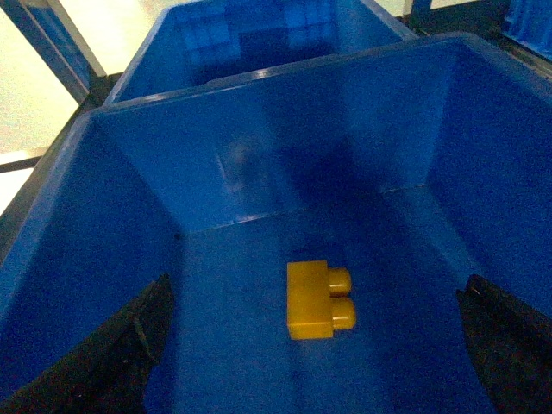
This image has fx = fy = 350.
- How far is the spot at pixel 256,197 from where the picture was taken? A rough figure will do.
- about 40cm
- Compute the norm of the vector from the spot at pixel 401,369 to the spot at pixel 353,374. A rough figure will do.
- about 4cm
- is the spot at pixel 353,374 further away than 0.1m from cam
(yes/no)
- yes
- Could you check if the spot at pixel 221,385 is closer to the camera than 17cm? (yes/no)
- no
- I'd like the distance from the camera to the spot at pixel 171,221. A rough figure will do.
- about 41cm
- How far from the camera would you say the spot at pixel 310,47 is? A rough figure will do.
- about 69cm
